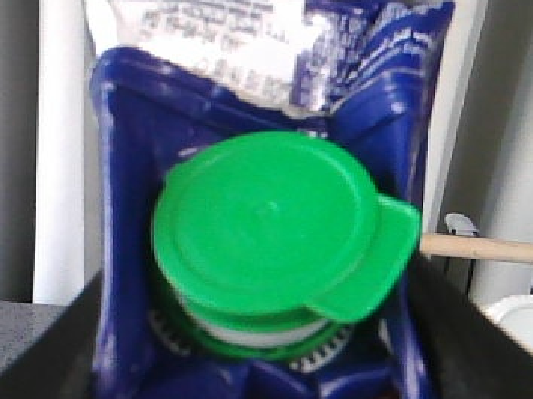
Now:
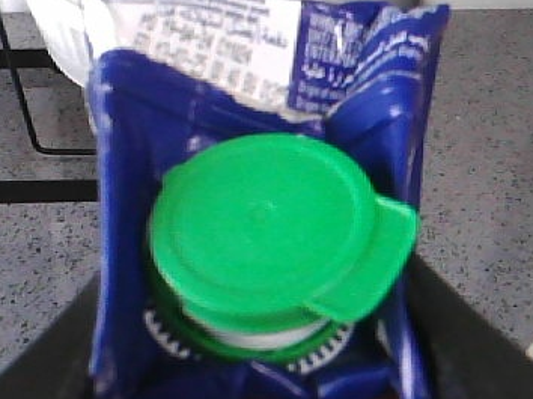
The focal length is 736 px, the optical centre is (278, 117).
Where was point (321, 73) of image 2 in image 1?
moved
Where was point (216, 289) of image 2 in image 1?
moved
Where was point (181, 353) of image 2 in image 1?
moved
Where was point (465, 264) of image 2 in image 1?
out of view
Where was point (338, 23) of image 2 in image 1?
moved
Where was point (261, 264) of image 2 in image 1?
moved
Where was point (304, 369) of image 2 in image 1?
moved
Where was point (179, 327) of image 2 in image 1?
on the gripper
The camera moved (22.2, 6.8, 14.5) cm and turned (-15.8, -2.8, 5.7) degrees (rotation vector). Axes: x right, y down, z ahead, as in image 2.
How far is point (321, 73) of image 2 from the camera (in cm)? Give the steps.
Match in image 1: it moved, so can't triangulate
Depth by eye ~ 10.3 cm
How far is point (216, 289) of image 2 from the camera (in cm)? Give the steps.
Match in image 1: it moved, so can't triangulate
Depth by eye ~ 8.4 cm
